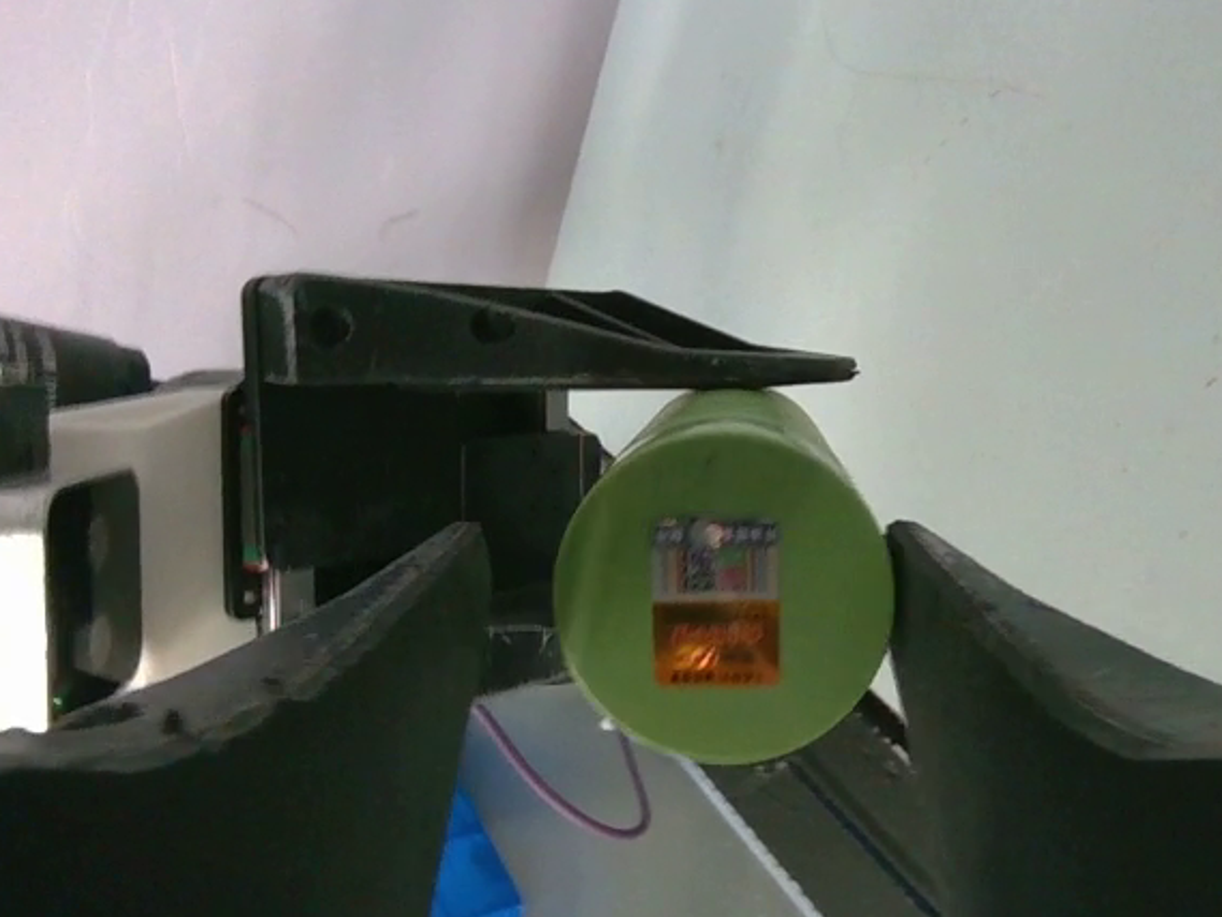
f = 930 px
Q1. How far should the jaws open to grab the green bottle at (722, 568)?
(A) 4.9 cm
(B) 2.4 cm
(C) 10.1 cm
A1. A

